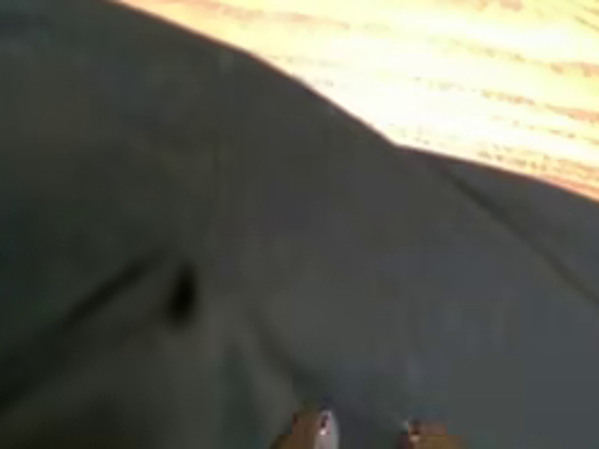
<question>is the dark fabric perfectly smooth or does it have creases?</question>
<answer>it has some creases and folds in it.</answer>
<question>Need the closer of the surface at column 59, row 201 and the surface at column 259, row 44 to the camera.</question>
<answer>the surface at column 59, row 201</answer>
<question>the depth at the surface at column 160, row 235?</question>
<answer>about 21.2 cm</answer>
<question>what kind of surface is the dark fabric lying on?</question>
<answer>a light wooden surface</answer>
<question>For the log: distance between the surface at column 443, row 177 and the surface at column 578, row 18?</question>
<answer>about 8.4 cm</answer>
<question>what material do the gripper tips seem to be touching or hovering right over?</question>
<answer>fabric</answer>
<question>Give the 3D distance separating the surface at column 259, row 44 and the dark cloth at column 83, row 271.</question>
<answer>about 8.4 cm</answer>
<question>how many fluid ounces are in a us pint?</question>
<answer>16 fluid ounces</answer>
